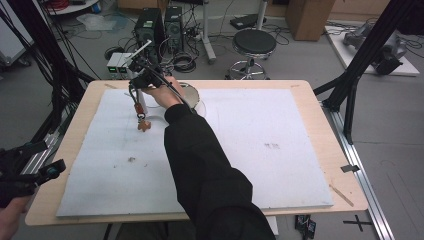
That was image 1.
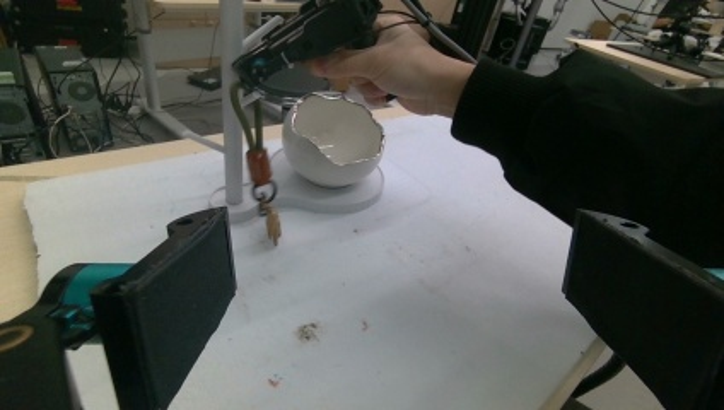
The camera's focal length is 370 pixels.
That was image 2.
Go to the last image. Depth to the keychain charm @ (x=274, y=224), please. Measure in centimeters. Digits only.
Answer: 40.9
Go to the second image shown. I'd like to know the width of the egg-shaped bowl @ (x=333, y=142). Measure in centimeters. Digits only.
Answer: 13.4
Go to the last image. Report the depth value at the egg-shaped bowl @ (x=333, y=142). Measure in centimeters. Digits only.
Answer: 53.4
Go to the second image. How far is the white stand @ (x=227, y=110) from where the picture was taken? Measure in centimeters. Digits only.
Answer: 37.5
